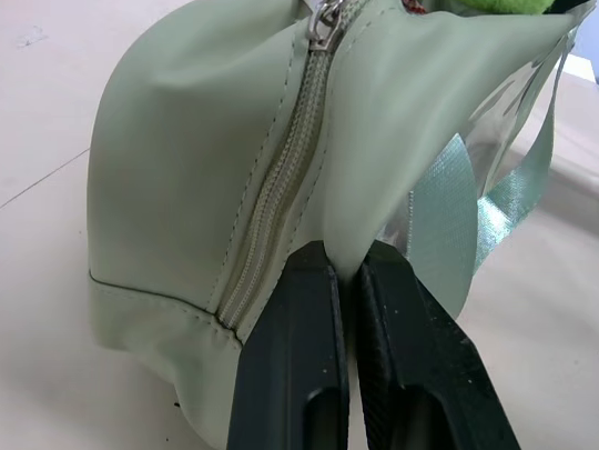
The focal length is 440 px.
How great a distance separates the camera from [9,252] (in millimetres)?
221

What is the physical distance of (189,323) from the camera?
132mm

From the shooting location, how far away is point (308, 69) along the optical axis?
0.10 m

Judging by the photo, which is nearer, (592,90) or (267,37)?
(267,37)

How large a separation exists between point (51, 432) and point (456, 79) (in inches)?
7.28

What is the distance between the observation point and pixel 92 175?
11.6 cm

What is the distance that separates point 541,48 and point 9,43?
1.318 ft

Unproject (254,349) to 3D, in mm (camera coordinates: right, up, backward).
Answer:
(-7, -18, -64)

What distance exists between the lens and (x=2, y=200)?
244mm

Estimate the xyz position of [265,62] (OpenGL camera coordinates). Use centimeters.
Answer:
(-0.8, 3.7, -10.1)

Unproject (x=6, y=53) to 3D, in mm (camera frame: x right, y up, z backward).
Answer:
(-234, 137, -348)

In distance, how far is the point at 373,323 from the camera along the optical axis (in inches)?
2.68

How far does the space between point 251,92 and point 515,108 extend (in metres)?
0.10

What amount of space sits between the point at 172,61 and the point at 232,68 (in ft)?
0.05

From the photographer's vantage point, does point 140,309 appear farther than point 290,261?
Yes

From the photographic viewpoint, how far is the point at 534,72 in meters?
0.13

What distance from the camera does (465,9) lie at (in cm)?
11.9

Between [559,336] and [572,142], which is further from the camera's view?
[572,142]

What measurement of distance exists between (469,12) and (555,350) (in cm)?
20.0

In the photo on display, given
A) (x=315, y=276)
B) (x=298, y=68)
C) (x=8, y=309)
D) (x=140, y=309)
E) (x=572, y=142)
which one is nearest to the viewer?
(x=315, y=276)

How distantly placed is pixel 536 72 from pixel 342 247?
3.84 inches

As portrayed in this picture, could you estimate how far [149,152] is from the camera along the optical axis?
110mm

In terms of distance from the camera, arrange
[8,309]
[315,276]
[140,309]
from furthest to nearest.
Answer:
1. [8,309]
2. [140,309]
3. [315,276]
